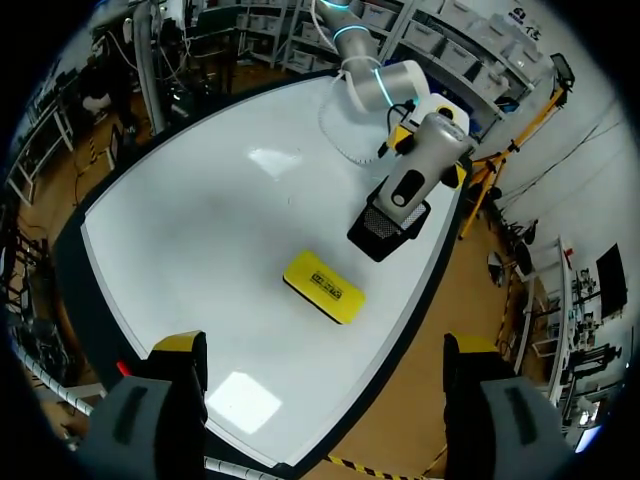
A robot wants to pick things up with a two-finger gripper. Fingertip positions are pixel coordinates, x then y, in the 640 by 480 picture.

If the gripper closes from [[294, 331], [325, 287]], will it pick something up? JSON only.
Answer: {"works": false, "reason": "finger_hits_object"}

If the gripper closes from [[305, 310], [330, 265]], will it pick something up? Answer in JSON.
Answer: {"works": true}

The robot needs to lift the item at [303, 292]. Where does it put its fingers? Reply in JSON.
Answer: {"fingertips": [[305, 317], [341, 267]]}

